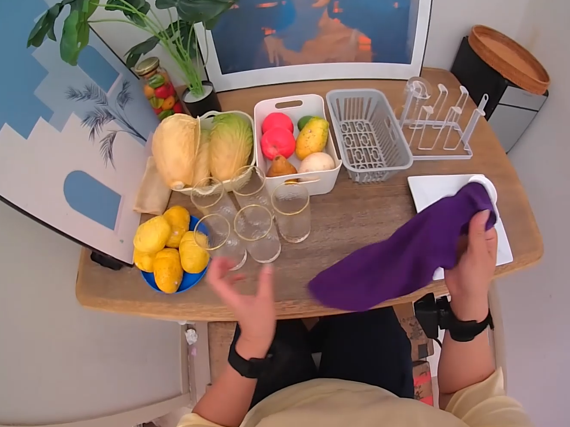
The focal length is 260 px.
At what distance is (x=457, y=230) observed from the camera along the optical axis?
0.22 m

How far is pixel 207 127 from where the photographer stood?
0.60m

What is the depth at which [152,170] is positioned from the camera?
635 millimetres

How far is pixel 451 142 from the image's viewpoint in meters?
0.62

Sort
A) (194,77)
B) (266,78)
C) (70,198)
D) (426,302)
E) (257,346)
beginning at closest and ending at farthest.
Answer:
(426,302) → (257,346) → (70,198) → (194,77) → (266,78)

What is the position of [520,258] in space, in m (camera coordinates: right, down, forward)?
(0.602, 0.122, 0.463)

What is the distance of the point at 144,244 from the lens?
1.507 ft

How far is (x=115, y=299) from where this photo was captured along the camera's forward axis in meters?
0.52

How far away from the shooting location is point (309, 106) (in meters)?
0.63

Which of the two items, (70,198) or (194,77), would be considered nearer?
(70,198)

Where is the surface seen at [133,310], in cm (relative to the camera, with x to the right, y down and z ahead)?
(-34.8, 22.7, 50.4)

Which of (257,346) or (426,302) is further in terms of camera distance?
(257,346)

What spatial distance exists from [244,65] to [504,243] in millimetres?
878

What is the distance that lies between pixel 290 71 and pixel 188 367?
1395 millimetres

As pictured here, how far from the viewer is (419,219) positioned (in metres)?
0.25

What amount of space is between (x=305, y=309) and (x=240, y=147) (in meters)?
0.36

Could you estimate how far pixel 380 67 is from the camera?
2.385ft

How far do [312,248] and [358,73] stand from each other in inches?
23.61

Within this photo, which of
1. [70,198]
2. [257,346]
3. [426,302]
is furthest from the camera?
[70,198]

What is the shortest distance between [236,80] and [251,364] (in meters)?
0.77

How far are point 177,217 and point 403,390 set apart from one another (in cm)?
61.6

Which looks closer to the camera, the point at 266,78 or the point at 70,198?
the point at 70,198

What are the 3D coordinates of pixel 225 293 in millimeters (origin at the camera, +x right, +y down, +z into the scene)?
(-79, 107, 334)
